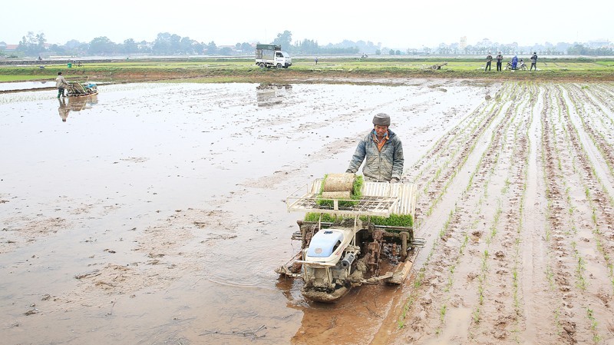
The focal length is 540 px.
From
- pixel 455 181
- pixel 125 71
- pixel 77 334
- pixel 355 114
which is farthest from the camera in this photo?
pixel 125 71

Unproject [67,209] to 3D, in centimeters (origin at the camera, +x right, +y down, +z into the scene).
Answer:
(-449, 69, 1007)

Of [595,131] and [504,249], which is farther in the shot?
[595,131]

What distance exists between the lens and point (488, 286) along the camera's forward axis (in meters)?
6.67

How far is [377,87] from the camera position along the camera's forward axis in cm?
3562

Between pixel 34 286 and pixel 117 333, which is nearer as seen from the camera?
pixel 117 333

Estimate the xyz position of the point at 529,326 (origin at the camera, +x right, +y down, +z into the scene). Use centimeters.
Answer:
(238, 164, 573)

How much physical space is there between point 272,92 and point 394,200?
26487mm

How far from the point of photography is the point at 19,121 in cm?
2136

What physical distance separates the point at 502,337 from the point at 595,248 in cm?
307

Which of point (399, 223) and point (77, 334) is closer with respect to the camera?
point (77, 334)

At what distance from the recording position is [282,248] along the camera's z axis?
321 inches

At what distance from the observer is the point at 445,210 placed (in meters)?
9.68

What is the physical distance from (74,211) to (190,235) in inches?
106

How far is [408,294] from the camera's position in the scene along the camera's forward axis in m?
6.55

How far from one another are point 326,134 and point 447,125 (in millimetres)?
4597

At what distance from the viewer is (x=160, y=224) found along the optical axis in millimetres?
9258

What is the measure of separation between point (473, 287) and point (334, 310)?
1797mm

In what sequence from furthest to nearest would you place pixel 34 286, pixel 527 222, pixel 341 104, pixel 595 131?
pixel 341 104
pixel 595 131
pixel 527 222
pixel 34 286

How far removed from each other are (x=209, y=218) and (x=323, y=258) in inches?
160

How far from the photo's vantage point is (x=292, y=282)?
7035 millimetres

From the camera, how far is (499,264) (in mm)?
7277

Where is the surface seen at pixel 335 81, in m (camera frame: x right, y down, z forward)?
(2.19, -6.96, 41.00)
